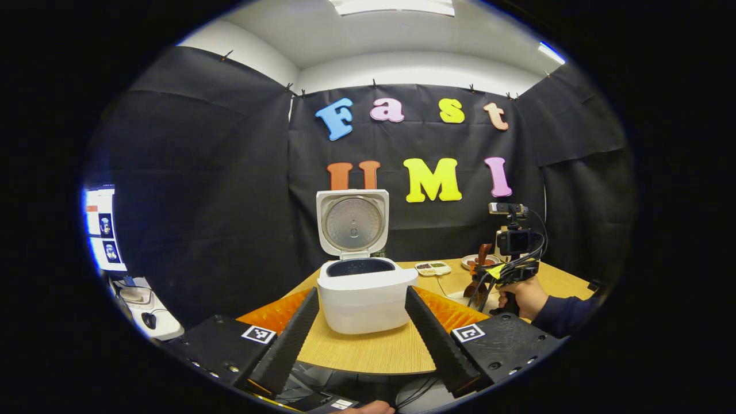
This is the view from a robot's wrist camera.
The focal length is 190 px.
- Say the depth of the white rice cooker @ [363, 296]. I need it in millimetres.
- ~307 millimetres
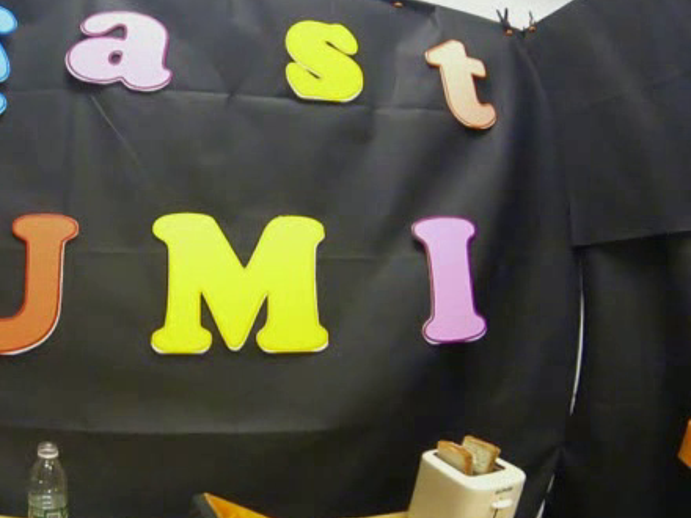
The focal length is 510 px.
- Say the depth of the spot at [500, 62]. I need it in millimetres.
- ~1217 millimetres
